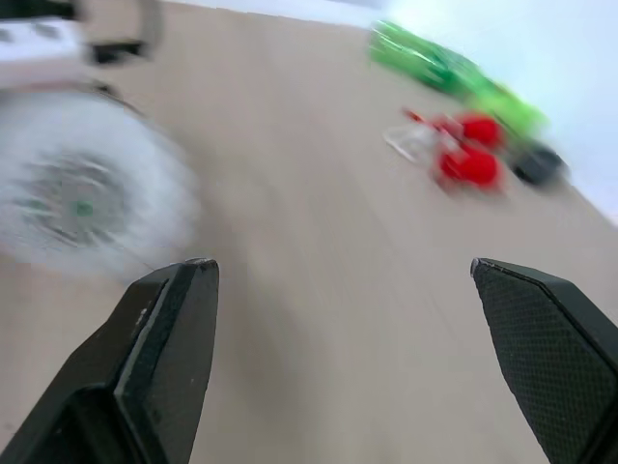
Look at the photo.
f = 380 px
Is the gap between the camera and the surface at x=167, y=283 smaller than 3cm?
no
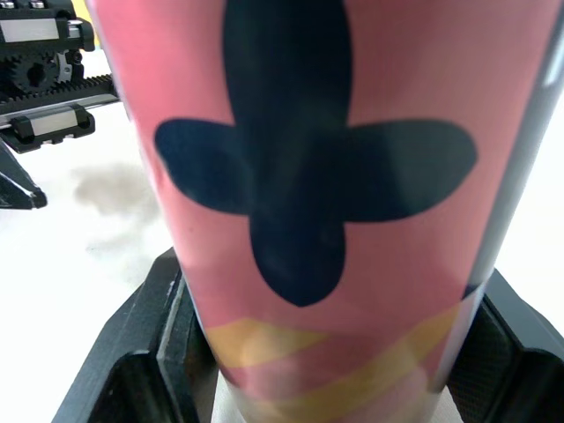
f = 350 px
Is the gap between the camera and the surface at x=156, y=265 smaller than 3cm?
no
